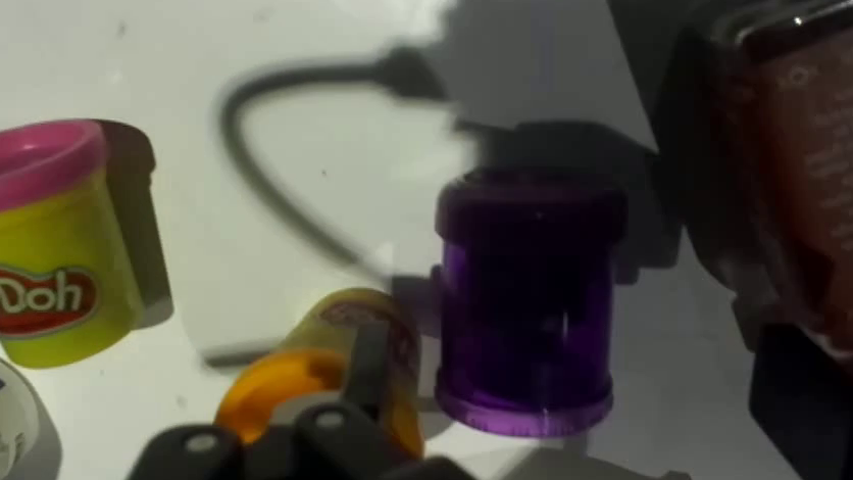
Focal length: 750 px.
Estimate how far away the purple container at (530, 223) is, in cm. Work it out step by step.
True size ≈ 4.1 cm
Opposite edges: (441, 302), (612, 303)
Apparent size = √((612 - 441)² + (303 - 302)²) = 171 px
Distance from the camera = focal length × true size / apparent size = 750 × 4.1 / 171 = 18.0 cm
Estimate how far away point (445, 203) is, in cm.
17.8
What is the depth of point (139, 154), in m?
0.215
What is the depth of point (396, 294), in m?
0.223
